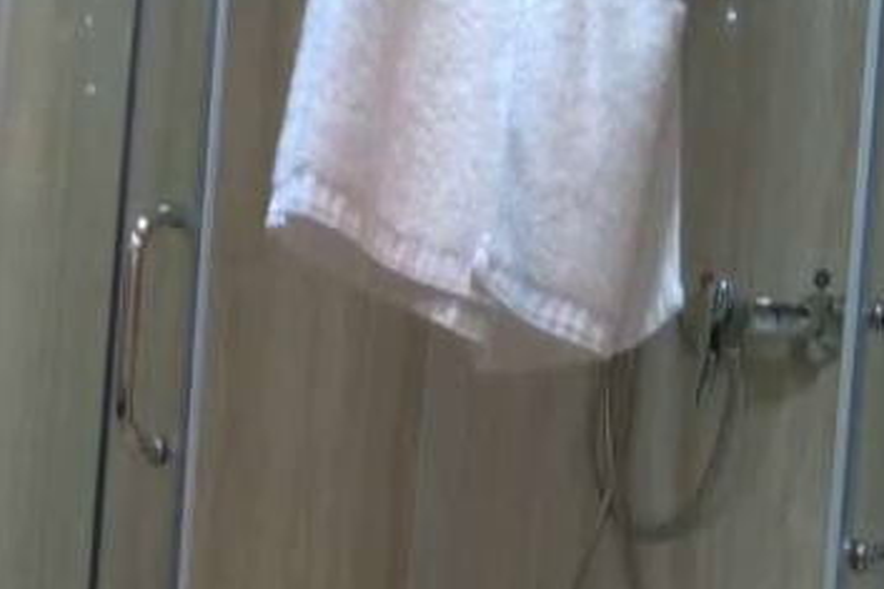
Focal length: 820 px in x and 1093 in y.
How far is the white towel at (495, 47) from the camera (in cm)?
46.2
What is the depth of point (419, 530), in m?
1.425
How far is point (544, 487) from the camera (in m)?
1.221
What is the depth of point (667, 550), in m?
1.064
